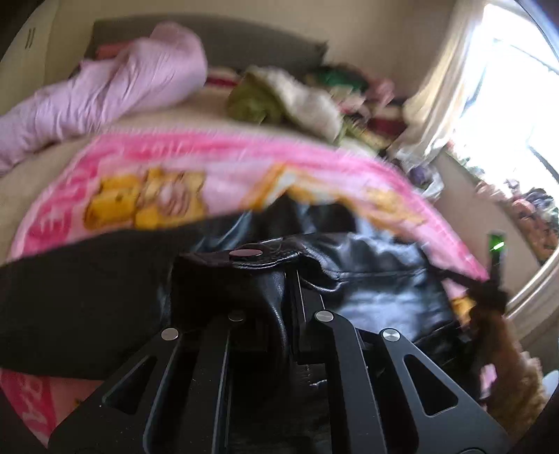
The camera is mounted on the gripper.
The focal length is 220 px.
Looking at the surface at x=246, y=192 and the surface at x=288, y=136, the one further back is the surface at x=288, y=136.
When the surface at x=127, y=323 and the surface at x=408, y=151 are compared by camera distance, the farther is the surface at x=408, y=151.
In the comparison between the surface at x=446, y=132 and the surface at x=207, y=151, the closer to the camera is the surface at x=207, y=151.
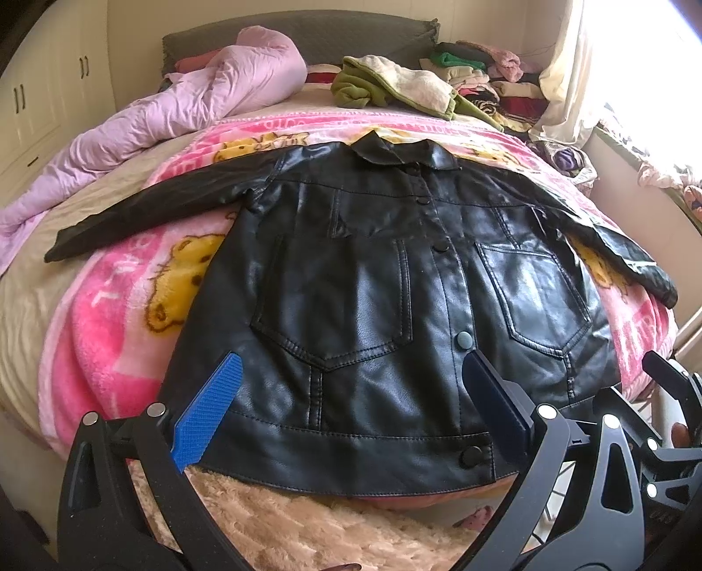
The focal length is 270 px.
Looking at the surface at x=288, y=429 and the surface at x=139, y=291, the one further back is the surface at x=139, y=291.
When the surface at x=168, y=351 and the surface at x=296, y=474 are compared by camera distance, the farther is the surface at x=168, y=351.
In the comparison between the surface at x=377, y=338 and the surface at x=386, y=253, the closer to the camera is the surface at x=377, y=338.
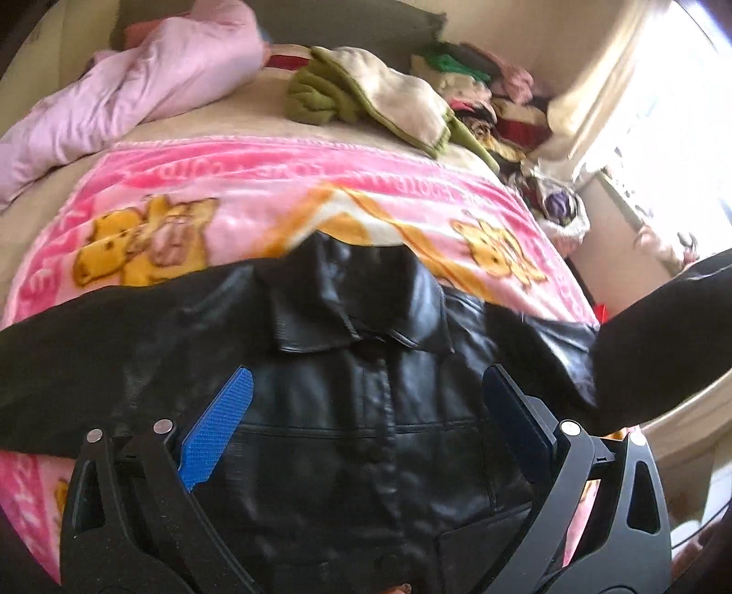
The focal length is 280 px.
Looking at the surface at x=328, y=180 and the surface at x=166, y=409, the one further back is the surface at x=328, y=180.
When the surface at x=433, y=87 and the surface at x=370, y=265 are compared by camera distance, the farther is the surface at x=433, y=87.
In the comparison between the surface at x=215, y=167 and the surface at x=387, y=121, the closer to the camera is the surface at x=215, y=167.
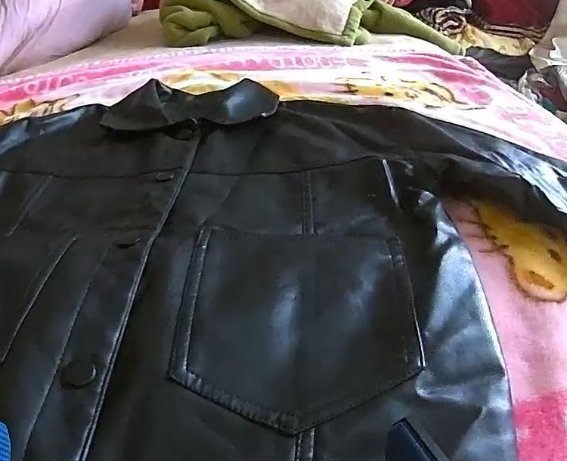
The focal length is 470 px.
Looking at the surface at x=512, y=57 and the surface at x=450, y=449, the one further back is the surface at x=512, y=57.
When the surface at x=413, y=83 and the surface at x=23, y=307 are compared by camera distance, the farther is the surface at x=413, y=83.
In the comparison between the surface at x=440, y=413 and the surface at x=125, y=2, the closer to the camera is the surface at x=440, y=413.
